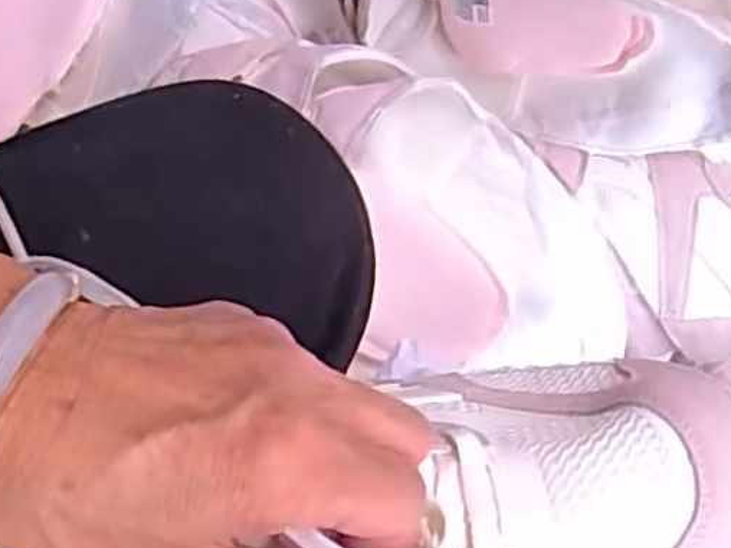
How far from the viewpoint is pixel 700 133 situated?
491 millimetres

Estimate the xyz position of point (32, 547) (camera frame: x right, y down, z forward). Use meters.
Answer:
(-0.074, 0.060, 0.211)

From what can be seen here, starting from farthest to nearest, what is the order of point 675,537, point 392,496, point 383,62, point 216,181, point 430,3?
point 430,3 → point 383,62 → point 216,181 → point 675,537 → point 392,496

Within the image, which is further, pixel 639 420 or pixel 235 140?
pixel 235 140

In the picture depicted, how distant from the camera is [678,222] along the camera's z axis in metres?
0.50

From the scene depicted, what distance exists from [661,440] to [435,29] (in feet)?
1.14

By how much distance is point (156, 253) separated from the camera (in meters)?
0.31

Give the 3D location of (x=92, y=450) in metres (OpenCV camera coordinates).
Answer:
(-0.059, 0.038, 0.205)

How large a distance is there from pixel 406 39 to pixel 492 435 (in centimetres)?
33.0

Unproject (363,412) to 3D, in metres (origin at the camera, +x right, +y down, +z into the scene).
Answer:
(0.000, 0.034, 0.234)

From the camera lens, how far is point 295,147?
1.044 feet

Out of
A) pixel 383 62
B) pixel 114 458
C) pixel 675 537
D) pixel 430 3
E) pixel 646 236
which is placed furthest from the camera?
pixel 430 3

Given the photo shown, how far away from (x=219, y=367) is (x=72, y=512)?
0.04 m

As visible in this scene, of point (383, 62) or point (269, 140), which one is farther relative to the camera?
point (383, 62)

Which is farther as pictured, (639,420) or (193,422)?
(639,420)

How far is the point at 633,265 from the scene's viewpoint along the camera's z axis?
511mm

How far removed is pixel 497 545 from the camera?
264 millimetres

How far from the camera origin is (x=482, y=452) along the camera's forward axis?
11.08 inches

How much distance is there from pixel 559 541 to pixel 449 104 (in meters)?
0.27

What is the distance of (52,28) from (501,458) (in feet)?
0.89

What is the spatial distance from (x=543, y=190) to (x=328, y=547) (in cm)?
28.7

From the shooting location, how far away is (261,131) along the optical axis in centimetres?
31.7

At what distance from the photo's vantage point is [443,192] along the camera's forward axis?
0.48 meters
